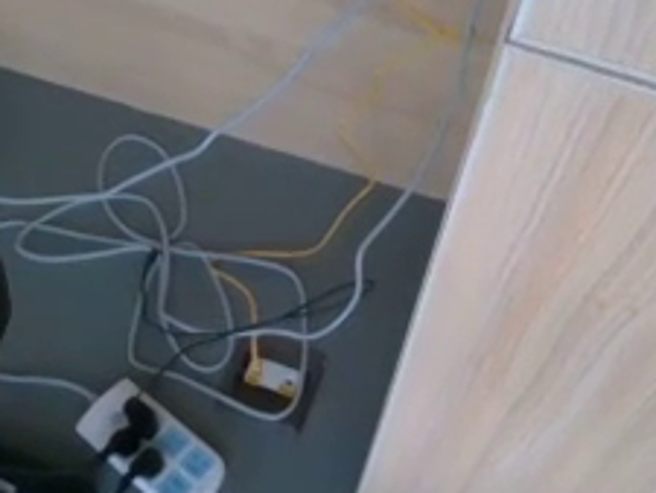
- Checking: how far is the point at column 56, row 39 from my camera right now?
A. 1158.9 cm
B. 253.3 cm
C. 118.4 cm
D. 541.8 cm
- C
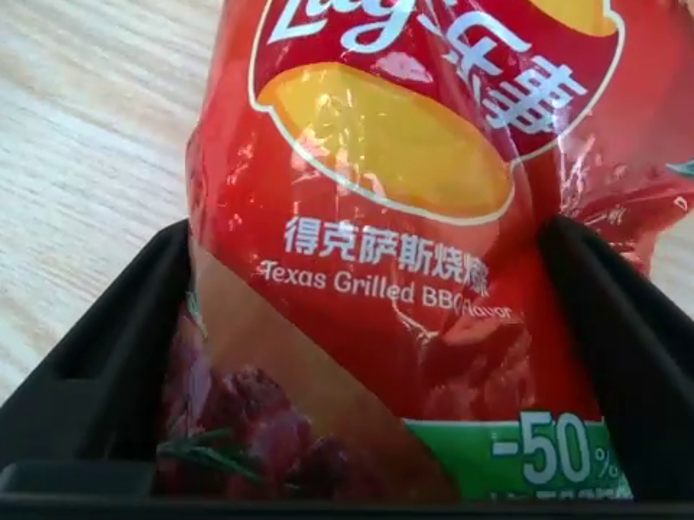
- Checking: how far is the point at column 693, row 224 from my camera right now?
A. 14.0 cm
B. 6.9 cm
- A
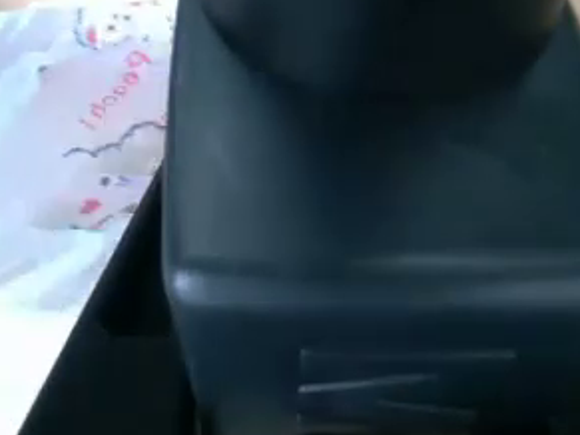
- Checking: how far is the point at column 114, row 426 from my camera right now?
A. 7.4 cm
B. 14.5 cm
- A
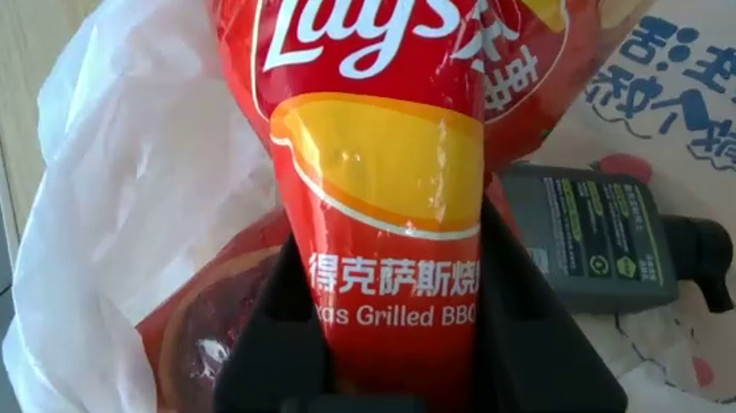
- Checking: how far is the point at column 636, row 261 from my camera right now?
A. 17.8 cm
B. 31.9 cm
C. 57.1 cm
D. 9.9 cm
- A
